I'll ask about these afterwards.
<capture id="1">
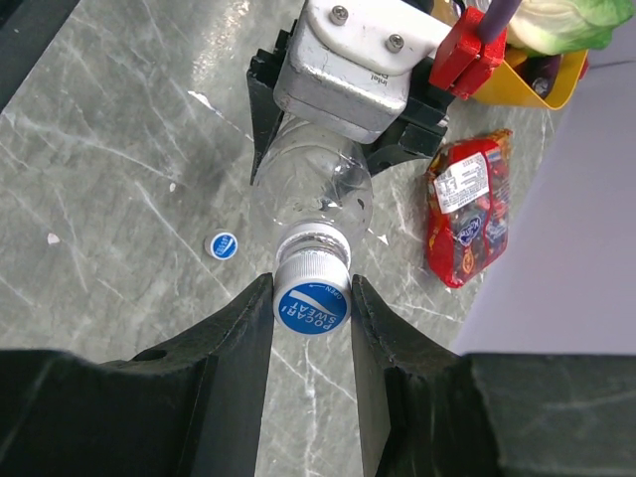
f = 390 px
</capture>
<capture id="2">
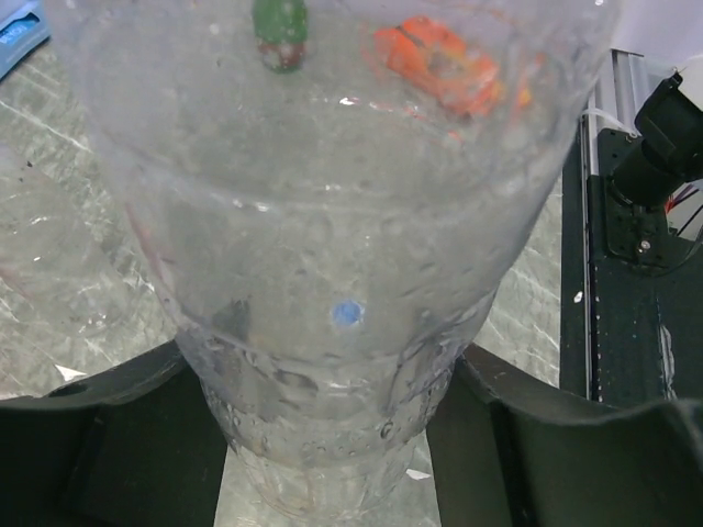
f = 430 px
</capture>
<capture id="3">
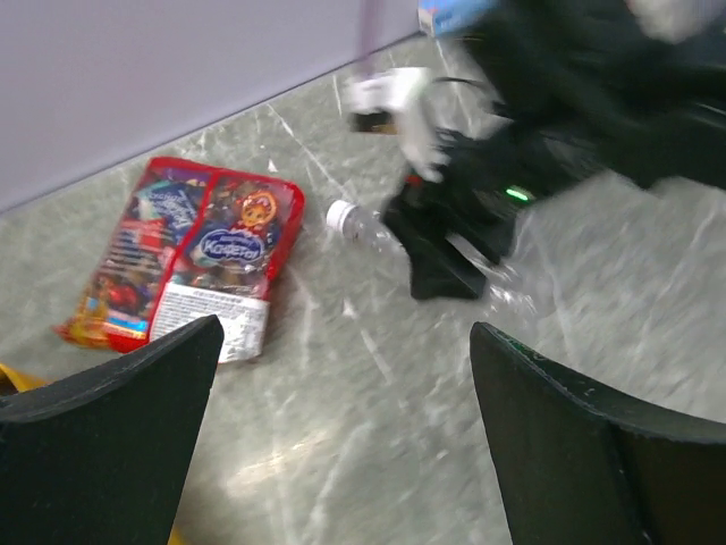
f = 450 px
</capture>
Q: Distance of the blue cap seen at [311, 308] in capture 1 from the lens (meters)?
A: Roughly 0.134 m from the viewpoint.
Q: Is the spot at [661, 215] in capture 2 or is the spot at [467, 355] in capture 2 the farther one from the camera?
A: It would be the spot at [661, 215] in capture 2.
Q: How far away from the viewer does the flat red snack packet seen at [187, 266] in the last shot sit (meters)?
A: Its depth is about 0.414 m.
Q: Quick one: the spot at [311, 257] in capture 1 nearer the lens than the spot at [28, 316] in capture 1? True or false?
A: True.
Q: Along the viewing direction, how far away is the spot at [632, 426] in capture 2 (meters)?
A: About 0.041 m.
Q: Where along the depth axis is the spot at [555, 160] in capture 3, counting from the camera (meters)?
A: It's roughly 0.244 m from the lens.
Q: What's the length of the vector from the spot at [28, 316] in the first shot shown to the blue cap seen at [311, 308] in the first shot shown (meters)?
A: Looks like 0.312 m.
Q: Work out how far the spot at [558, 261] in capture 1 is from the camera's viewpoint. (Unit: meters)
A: 0.669 m.
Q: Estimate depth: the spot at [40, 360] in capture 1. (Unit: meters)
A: Estimated at 0.034 m.
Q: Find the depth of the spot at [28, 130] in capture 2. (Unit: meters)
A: It's about 0.488 m away.
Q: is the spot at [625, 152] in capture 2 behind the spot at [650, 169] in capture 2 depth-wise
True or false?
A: True.
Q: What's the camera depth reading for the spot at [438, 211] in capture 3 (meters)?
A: Close to 0.302 m.
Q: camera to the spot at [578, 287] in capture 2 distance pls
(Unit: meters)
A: I'd say 0.441 m.
